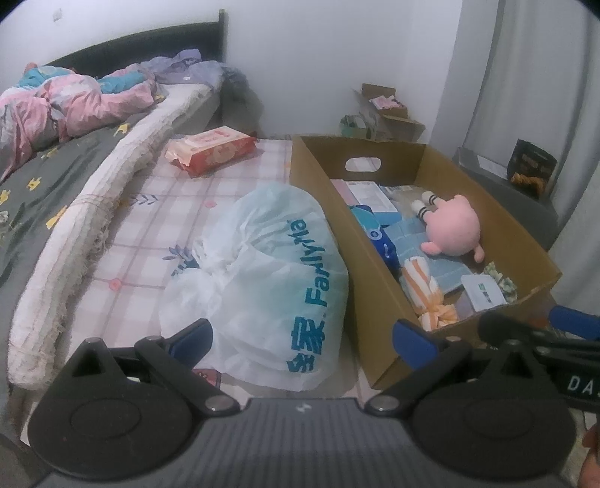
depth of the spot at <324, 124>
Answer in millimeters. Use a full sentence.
The distance from the camera to the spot at <324, 124> is 1886 mm.
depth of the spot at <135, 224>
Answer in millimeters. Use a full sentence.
The distance from the camera to the spot at <135, 224> is 396 mm.
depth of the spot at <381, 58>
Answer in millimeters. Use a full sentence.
The distance from the camera to the spot at <381, 58> is 1534 mm.
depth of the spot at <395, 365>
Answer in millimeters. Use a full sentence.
The distance from the camera to the spot at <395, 365> is 221 mm.
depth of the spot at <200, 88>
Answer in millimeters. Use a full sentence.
The distance from the camera to the spot at <200, 88> is 1058 mm.
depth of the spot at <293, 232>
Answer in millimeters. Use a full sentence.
The distance from the camera to the spot at <293, 232> is 271 mm.
